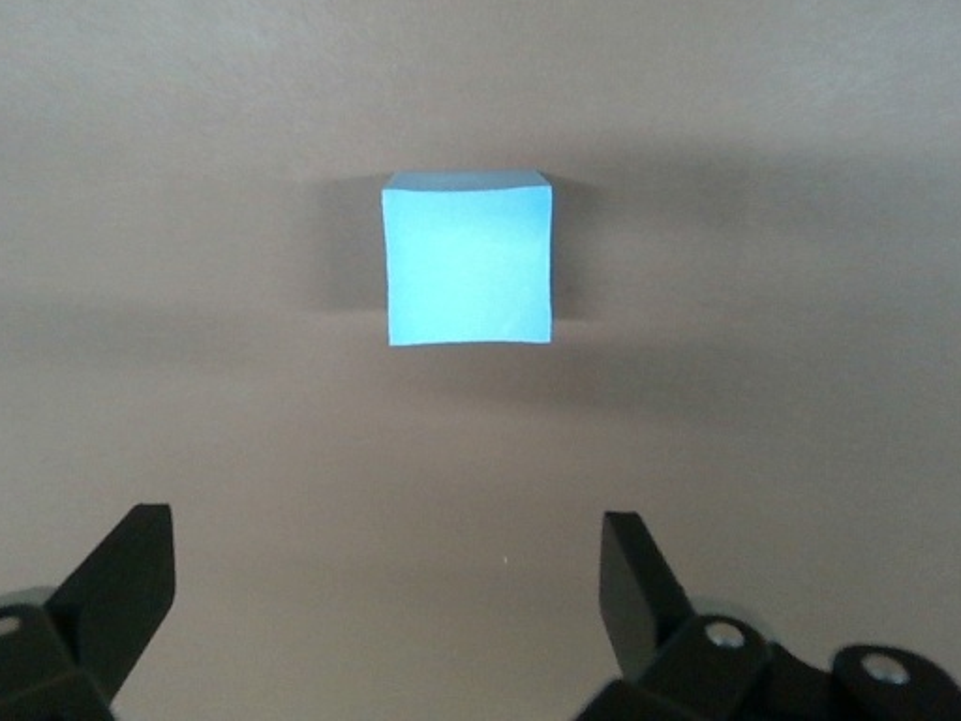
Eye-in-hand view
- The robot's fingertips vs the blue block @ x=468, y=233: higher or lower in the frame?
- In the frame, the robot's fingertips appear lower than the blue block @ x=468, y=233.
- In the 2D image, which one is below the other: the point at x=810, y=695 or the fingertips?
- In the 2D image, the point at x=810, y=695 is below the fingertips.
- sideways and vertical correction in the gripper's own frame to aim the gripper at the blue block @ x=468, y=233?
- The alignment correction needed for the blue block @ x=468, y=233 in the gripper's own frame is 2.3 cm to the right and 6.9 cm up.
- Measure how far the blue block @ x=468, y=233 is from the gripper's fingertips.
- The fingertips are 12.9 cm from the blue block @ x=468, y=233.
